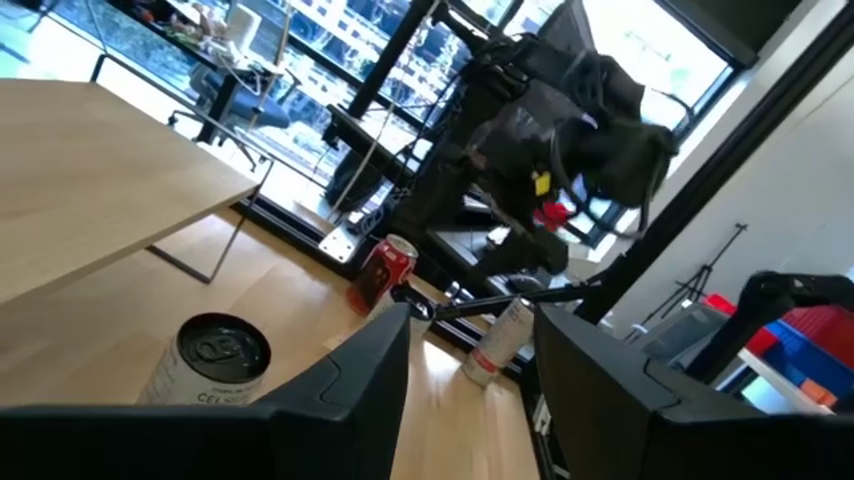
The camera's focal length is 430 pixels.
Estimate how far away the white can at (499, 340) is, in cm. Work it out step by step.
Actual size ≈ 5.1 cm
Opposite edges: (488, 331), (514, 352)
Apparent size = √((514 - 488)² + (352 - 331)²) = 33 px
Distance from the camera = focal length × actual size / apparent size = 430 × 5.1 / 33 = 66.5 cm
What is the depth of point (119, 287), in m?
0.44
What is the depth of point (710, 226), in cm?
328.8
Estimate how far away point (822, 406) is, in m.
1.73
